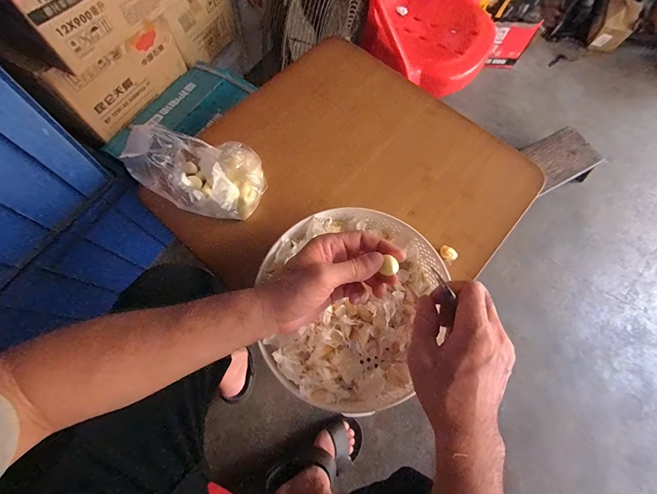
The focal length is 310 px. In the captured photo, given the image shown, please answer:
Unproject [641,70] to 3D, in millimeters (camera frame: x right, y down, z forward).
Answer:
(1313, -739, 1283)

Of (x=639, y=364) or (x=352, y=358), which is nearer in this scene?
(x=352, y=358)

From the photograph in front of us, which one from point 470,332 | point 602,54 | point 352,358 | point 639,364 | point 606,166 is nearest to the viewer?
point 470,332

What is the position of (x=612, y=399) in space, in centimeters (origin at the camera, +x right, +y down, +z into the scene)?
(74.4, 40.0, 80.1)

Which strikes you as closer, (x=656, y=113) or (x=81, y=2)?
(x=81, y=2)

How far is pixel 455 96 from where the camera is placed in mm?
1176

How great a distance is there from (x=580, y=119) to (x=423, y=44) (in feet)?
2.41

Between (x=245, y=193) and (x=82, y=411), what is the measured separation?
0.993 ft

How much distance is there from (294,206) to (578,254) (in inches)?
37.77

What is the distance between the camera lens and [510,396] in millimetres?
817

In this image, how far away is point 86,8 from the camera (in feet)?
1.50

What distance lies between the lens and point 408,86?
559mm

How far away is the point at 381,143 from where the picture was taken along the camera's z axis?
1.664ft

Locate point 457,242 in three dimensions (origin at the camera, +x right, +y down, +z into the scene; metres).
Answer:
(0.187, -0.006, 0.441)

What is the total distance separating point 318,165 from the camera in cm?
49.4

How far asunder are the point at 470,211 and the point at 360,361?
0.896 feet

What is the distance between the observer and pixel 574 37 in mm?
1292

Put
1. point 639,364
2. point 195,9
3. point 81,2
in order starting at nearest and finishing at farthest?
point 81,2
point 195,9
point 639,364

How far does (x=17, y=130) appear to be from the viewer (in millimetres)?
461

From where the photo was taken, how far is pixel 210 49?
79.6 cm

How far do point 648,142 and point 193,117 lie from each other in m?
1.56

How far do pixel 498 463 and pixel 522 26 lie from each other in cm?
139.6
